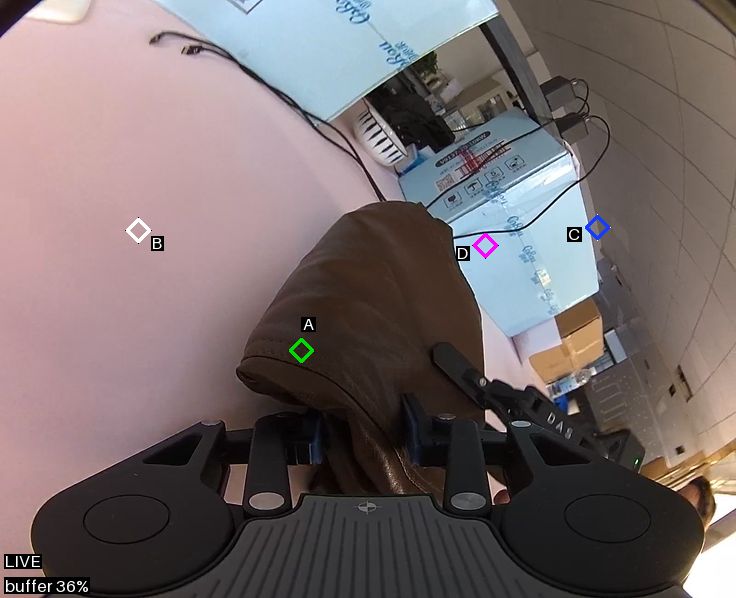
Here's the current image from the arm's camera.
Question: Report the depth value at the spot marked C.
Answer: 454.8 cm.

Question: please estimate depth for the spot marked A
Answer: 11.1 cm.

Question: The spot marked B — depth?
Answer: 12.2 cm.

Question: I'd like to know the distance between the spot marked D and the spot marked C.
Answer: 549.9 cm.

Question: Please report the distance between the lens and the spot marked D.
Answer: 54.9 cm.

